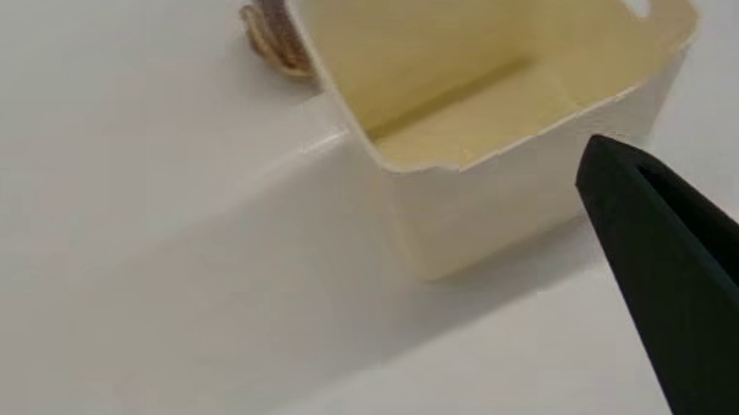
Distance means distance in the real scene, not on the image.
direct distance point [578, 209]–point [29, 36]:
343 millimeters.
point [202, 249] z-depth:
398 millimeters.
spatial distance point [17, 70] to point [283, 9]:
185 millimeters.
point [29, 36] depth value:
476 millimeters.
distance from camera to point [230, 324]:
379 millimeters.
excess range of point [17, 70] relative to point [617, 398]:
117 millimeters.
